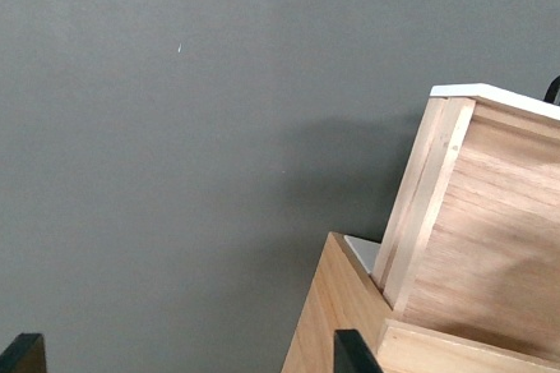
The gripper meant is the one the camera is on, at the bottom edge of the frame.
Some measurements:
Query: Compute the x-y correction (tool frame, no approach) needed to point the gripper at the black handle at pixel (555, 93).
Result: Approximately 26 centimetres right and 11 centimetres up.
Query: What forward distance along the tool axis separates the fingertips from the black handle at pixel (555, 93)?
Result: 22 centimetres or so.
